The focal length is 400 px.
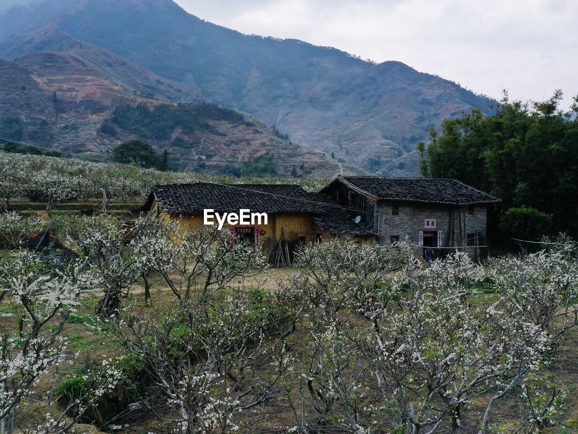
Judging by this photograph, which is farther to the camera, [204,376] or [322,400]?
[322,400]

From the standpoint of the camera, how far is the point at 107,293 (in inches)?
518

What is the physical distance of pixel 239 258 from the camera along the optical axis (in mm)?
15562

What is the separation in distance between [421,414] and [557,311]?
13955mm

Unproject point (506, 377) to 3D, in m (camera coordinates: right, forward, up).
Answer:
(5.42, 10.04, -4.01)

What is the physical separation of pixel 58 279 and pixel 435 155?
35.5 m

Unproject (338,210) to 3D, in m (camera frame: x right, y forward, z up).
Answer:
(3.74, 30.41, 0.50)

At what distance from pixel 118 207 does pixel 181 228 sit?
18.4 metres

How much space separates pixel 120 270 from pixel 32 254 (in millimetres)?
3060

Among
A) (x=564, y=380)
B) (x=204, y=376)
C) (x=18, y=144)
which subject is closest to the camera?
(x=204, y=376)

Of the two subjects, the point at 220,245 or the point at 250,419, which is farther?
the point at 220,245

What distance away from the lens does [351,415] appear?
8.01 meters

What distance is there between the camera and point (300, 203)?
28.9m

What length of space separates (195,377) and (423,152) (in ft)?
135

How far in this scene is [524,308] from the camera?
1136 centimetres

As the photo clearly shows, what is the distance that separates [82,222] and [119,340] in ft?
37.7

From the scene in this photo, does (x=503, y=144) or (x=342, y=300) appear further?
(x=503, y=144)

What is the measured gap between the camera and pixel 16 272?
10130mm

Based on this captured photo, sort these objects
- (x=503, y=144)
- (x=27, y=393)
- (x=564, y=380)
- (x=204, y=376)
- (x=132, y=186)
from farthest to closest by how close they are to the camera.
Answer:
1. (x=132, y=186)
2. (x=503, y=144)
3. (x=564, y=380)
4. (x=204, y=376)
5. (x=27, y=393)

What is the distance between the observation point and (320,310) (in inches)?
667

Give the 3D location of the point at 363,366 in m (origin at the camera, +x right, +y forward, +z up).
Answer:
(2.22, 11.99, -4.45)

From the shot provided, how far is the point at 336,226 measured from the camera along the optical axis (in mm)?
27184

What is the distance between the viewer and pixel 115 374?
7.40 meters
